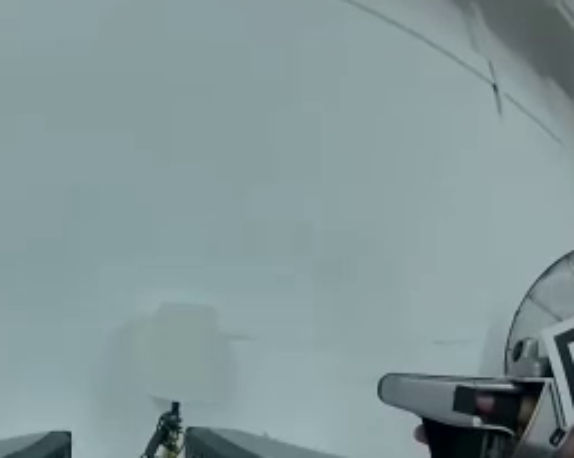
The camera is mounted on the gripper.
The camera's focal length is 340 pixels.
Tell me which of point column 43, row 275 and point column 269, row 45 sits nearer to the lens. point column 43, row 275
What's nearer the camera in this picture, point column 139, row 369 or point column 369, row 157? point column 139, row 369
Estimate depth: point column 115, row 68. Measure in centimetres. 72.2 cm
